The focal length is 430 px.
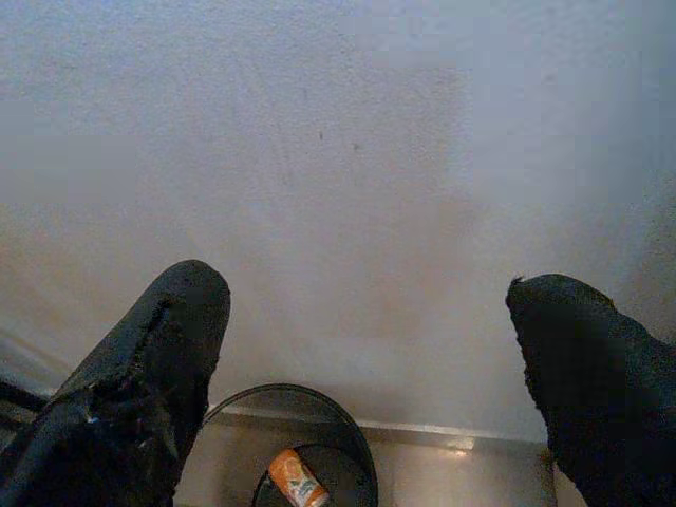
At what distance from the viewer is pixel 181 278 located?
0.09m

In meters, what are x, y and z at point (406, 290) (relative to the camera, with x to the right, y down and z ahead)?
(0.055, 0.032, 0.341)

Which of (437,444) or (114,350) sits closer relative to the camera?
(114,350)

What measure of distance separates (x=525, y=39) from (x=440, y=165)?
75mm

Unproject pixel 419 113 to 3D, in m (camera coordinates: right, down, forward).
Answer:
(0.040, -0.067, 0.208)

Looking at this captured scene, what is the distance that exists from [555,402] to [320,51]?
168 millimetres

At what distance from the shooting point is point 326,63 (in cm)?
19.6

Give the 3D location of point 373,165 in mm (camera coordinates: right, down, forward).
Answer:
(20, -48, 241)

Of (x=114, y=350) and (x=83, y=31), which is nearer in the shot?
(x=114, y=350)

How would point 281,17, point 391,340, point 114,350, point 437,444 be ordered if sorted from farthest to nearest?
point 437,444, point 391,340, point 281,17, point 114,350

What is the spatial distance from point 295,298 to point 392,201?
6.03 inches

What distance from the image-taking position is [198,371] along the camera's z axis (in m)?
0.08

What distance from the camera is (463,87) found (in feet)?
0.63

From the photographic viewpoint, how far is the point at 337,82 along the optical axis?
0.20 meters

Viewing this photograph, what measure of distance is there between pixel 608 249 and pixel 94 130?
0.32 meters

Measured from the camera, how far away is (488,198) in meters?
0.25

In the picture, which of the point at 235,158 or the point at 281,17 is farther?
the point at 235,158

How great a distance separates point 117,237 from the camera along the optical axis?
13.23 inches

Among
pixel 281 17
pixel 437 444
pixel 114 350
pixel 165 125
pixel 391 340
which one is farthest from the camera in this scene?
pixel 437 444

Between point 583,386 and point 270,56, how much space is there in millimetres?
182

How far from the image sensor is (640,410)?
0.204 ft

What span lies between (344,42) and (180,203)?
16.4cm

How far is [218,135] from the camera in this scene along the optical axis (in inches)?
9.47
